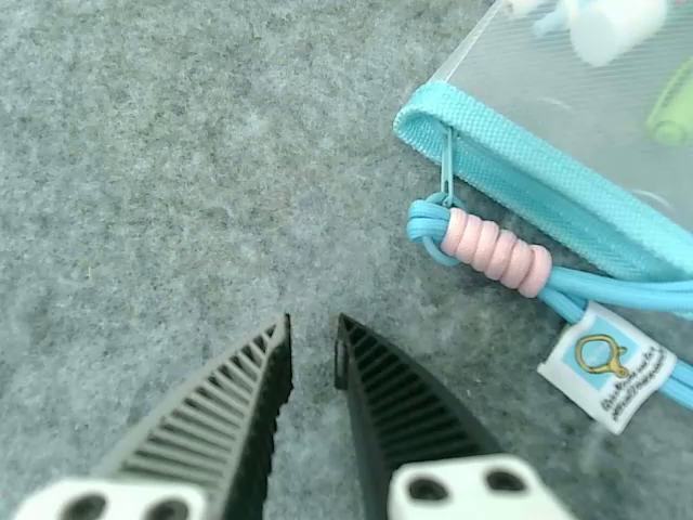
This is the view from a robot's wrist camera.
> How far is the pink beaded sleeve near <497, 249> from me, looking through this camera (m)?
0.140
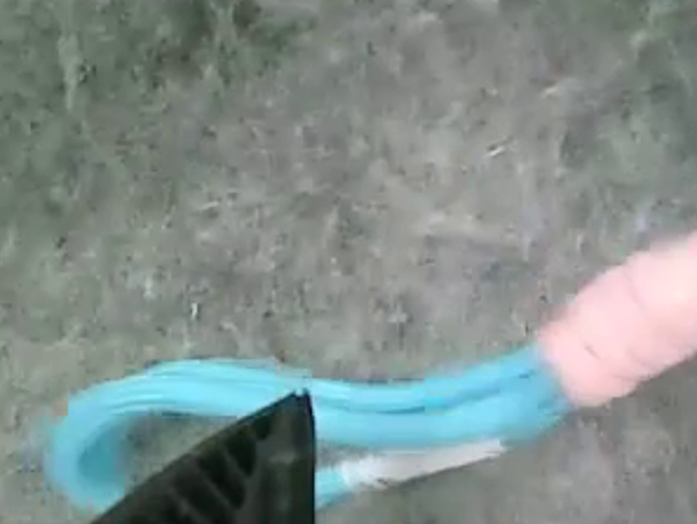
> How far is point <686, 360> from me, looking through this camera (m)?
0.214
